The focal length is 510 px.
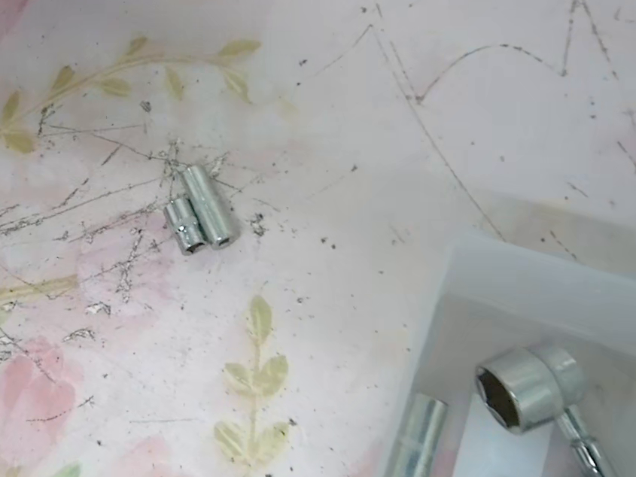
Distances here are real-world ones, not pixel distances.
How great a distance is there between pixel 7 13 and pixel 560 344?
41.6 cm

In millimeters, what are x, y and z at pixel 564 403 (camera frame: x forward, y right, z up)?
(248, 101, -67)

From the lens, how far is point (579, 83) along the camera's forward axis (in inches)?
12.33

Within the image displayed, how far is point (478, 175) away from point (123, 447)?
0.799 feet

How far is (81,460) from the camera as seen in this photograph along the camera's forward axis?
0.893ft

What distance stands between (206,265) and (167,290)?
0.028 meters

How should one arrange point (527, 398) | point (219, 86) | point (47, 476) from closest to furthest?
1. point (527, 398)
2. point (47, 476)
3. point (219, 86)

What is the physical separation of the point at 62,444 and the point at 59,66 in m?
0.243

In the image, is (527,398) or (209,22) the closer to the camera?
(527,398)

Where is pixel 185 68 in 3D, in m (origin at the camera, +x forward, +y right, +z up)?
(0.330, -0.090, 0.106)

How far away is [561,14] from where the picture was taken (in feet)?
1.062

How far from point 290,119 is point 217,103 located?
0.159 feet

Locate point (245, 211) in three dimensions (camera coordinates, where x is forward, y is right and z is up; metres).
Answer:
(0.304, -0.046, 0.015)

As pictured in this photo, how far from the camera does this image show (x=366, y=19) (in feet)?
1.082

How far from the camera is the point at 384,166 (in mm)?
307

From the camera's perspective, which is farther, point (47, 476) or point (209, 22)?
point (209, 22)

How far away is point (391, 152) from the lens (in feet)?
1.014

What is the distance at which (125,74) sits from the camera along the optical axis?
0.332m

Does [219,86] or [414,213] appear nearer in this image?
[414,213]

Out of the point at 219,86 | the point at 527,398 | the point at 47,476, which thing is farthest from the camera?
the point at 219,86

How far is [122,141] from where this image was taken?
32.0 centimetres

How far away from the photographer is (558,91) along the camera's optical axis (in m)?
0.313

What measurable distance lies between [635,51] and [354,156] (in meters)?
0.148
